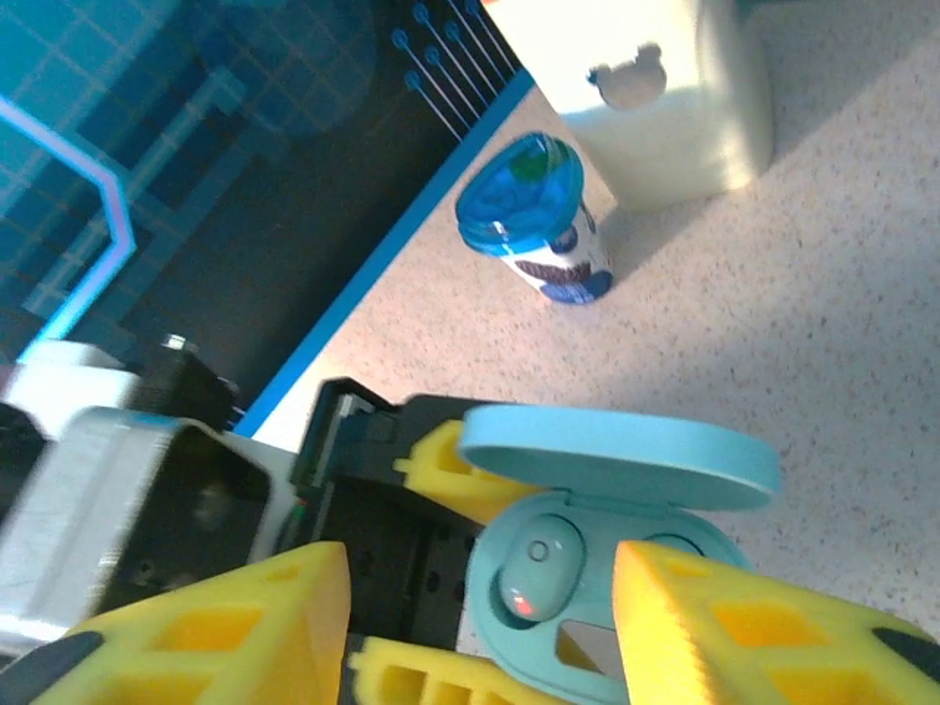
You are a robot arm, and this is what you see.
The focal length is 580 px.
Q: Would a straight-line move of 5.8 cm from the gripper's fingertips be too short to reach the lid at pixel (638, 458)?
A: No.
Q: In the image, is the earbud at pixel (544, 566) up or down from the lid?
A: Down.
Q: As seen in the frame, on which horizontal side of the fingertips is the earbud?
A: Right.
